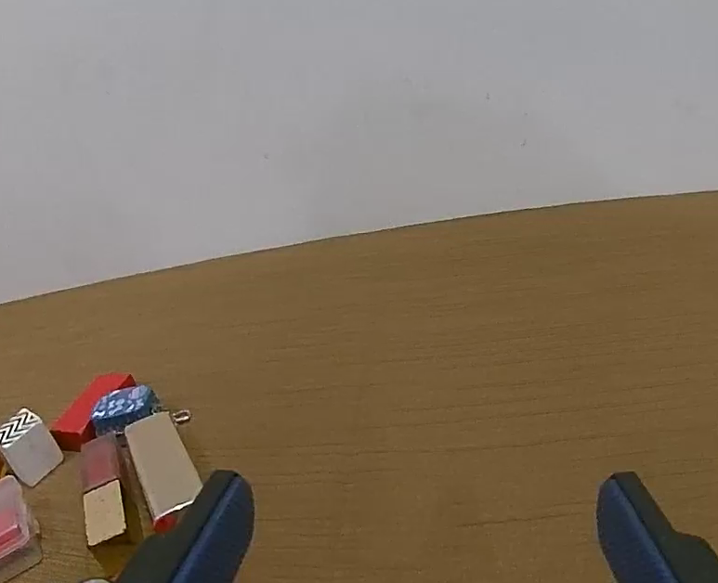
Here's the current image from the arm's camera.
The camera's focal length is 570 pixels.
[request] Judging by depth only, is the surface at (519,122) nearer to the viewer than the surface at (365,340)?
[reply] nope
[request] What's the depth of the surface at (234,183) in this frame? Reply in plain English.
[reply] Looks like 53.9 cm.
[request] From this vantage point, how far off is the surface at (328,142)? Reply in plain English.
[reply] It's 50.7 cm away.
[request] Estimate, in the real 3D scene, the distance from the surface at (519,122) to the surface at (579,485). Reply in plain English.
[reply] My estimate is 36.4 cm.
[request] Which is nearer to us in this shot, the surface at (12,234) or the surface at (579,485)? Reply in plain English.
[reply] I'd say the surface at (579,485).
